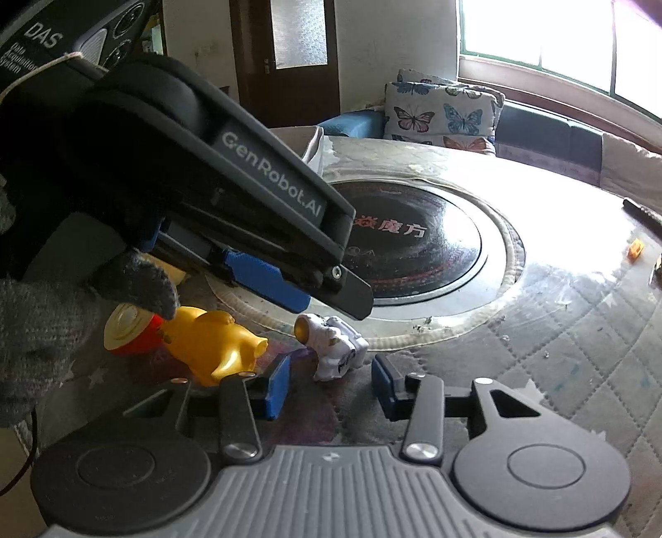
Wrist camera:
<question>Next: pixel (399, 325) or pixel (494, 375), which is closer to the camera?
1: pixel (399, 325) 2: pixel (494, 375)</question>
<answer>2</answer>
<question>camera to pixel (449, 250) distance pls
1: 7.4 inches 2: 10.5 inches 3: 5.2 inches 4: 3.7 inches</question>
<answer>2</answer>
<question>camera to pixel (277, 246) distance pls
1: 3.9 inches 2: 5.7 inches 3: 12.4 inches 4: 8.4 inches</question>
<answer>1</answer>
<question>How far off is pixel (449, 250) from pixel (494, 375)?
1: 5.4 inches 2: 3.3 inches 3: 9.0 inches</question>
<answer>1</answer>
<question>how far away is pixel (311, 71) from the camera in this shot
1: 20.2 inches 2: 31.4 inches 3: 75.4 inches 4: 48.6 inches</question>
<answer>3</answer>
